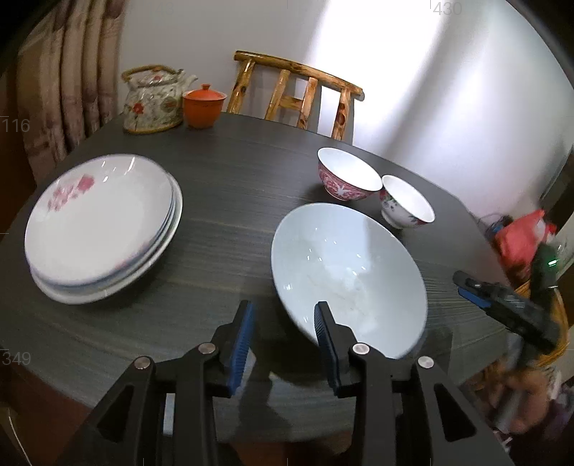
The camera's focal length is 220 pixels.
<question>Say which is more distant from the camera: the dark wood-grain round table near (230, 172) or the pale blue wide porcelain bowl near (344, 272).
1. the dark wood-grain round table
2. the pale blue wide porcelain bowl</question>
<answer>1</answer>
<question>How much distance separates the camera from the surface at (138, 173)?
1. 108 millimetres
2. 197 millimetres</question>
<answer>2</answer>
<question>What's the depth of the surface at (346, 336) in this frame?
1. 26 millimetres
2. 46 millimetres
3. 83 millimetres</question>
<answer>3</answer>
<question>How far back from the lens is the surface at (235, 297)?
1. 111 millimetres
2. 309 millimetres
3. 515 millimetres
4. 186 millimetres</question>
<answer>4</answer>
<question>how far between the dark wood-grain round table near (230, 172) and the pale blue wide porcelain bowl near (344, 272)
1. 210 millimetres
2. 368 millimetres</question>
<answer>1</answer>
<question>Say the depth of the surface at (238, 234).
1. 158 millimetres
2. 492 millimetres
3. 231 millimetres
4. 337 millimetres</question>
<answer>3</answer>
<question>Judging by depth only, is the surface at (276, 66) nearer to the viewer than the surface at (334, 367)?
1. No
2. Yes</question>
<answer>1</answer>
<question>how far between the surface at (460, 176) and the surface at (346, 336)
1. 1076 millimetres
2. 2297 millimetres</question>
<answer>1</answer>
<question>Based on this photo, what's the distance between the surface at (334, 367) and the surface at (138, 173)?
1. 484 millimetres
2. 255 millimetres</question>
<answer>2</answer>
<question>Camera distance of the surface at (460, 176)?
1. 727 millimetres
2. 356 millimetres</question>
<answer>1</answer>
